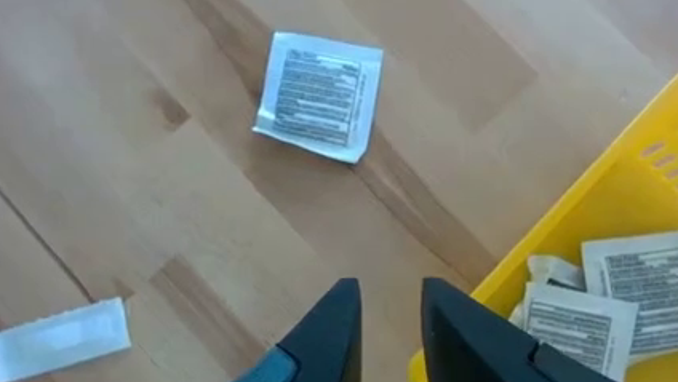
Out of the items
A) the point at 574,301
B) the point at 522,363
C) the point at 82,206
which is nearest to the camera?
the point at 522,363

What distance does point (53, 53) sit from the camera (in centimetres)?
24.9

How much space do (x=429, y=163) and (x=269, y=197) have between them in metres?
0.073

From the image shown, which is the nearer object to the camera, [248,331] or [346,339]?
[346,339]

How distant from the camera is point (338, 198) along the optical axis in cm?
23.3

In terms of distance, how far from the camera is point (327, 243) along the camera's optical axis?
23.0cm

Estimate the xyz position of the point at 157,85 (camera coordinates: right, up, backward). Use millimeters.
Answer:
(-83, 48, -245)

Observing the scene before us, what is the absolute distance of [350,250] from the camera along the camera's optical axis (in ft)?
0.752

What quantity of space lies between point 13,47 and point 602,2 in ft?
0.913

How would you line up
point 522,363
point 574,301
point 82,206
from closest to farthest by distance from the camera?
point 522,363
point 574,301
point 82,206

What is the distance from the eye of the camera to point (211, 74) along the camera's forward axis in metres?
0.245

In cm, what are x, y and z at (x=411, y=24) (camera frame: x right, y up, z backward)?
(3.4, 7.8, -24.7)

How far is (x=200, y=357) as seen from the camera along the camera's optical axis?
8.75 inches

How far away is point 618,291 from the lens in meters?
0.210

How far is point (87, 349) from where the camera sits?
0.734 feet

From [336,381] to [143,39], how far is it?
22.7 centimetres

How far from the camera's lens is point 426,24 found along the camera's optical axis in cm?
24.7

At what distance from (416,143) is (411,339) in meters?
0.087

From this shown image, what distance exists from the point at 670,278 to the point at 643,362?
0.123ft

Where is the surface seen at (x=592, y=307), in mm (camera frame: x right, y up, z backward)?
(102, -47, -203)

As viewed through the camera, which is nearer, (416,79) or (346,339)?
(346,339)

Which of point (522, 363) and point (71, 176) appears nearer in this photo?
point (522, 363)

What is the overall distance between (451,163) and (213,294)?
121mm
